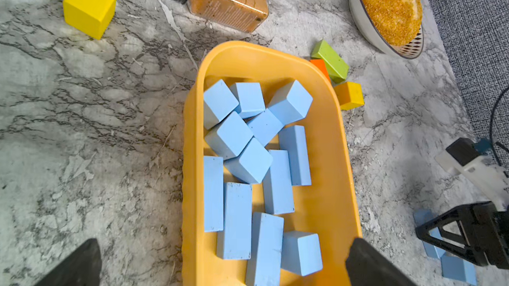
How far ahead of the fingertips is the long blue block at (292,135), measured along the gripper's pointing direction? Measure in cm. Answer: 16.6 cm along the approach axis.
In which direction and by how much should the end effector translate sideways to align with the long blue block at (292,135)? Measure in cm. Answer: Just about 7.9 cm to the right.
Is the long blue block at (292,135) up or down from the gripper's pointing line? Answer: It's down.
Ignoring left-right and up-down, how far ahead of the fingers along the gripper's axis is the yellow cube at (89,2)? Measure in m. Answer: I'd say 0.149 m.
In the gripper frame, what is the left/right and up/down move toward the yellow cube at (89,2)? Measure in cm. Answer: Shift 10.3 cm to the left and 6.9 cm up.
